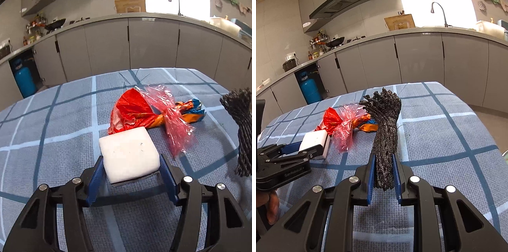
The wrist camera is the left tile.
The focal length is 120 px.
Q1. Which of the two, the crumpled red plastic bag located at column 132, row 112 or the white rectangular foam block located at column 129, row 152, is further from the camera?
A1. The crumpled red plastic bag

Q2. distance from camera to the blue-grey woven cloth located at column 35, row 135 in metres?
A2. 0.179 meters

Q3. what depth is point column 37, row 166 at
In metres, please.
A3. 0.137 meters

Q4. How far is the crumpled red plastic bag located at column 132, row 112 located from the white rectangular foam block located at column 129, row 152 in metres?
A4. 0.060 meters

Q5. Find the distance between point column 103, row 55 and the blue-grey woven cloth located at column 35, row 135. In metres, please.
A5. 1.072 meters

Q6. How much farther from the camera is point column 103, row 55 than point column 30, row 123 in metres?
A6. 0.791 meters

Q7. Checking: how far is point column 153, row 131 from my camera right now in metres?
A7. 0.170 meters

